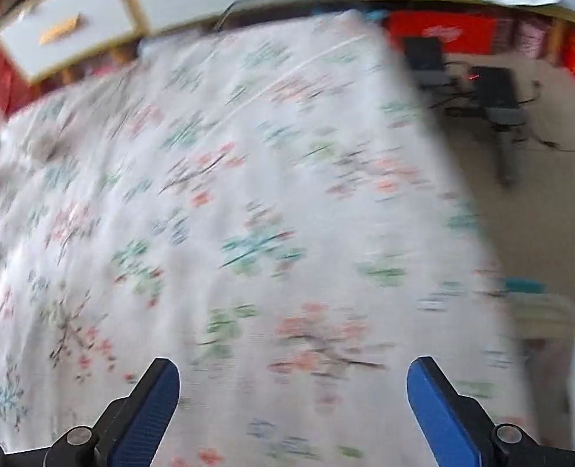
Between pixel x=539, y=280 and pixel x=176, y=93, which is further from where the shot was taken?

In this photo, of pixel x=176, y=93 and pixel x=539, y=280, the more distant one is pixel x=539, y=280.

Is pixel x=412, y=201 farther from the camera than pixel x=139, y=110? Write 1 for yes and 0 for no.

0

Which has the larger depth value, pixel x=285, y=402 or pixel x=84, y=240?

Of pixel x=285, y=402 and pixel x=84, y=240, the camera is farther from pixel x=84, y=240.

What depth does the camera see pixel x=46, y=377 at? No need to be exact.

Pixel x=46, y=377 sits 187 millimetres from the camera.

how far pixel x=539, y=280 from pixel x=139, y=110
No need to be exact.

As the crow flies, pixel x=539, y=280 to pixel x=139, y=110 is 598 millimetres.

How far is pixel x=412, y=201 away from pixel x=176, y=93? No need to be exact.

The 3D distance between pixel x=412, y=201 and pixel x=176, y=93 comes to 231 millimetres.

